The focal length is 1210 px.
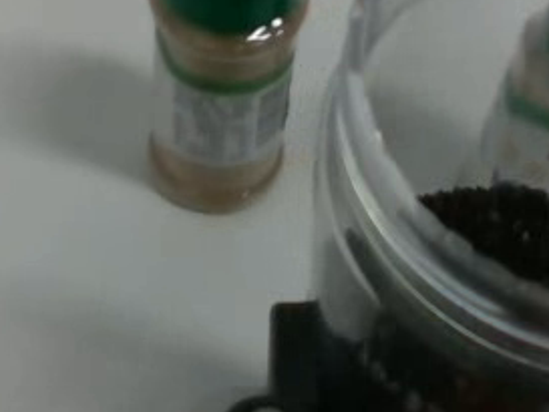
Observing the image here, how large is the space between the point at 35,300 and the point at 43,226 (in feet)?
0.074

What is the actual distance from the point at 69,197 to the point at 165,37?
0.234 ft

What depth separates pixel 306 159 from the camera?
0.351 m

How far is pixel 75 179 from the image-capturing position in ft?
1.118

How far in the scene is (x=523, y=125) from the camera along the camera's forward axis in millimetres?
295

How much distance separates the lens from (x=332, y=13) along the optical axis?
0.381 metres

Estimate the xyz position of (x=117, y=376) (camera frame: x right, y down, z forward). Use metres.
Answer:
(-0.040, 0.044, 0.312)

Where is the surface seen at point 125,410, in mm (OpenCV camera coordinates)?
(-38, 52, 307)

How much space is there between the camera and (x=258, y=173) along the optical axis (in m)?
0.331

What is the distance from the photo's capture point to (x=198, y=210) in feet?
1.107

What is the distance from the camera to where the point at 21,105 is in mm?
352

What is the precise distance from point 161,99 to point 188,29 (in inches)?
1.45

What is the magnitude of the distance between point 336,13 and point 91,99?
0.082 metres

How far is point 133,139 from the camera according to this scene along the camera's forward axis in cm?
35.0

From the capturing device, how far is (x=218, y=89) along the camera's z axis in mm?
292

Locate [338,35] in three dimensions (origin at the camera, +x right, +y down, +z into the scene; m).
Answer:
(0.020, -0.053, 0.376)

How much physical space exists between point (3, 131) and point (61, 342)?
0.068 m
